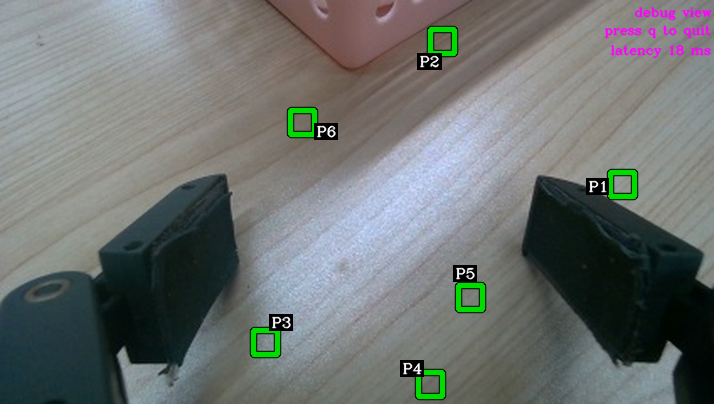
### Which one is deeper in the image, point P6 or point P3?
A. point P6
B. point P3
A.

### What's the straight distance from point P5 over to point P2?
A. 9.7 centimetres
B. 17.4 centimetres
A.

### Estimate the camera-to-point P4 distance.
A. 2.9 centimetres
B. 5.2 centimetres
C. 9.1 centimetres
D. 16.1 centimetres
C.

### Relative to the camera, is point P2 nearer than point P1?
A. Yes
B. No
B.

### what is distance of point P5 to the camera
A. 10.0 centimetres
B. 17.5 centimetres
A.

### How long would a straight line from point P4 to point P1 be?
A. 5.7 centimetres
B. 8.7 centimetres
B.

